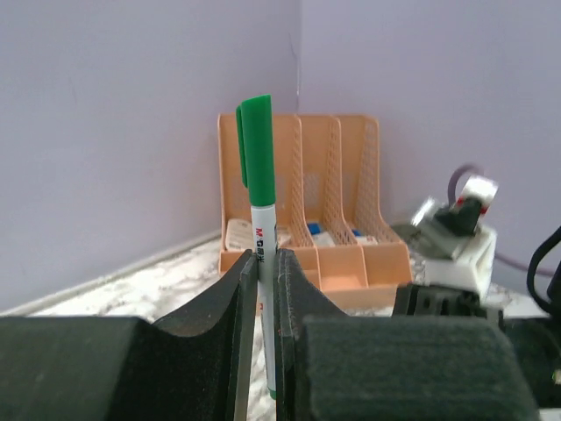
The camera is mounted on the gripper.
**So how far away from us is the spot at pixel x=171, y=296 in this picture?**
about 23.7 inches

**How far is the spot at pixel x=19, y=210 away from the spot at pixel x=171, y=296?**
about 10.7 inches

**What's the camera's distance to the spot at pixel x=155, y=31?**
about 23.3 inches

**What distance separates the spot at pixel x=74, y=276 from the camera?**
about 24.7 inches

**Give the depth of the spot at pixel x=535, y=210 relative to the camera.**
about 23.7 inches

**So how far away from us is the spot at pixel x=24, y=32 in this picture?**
about 18.5 inches

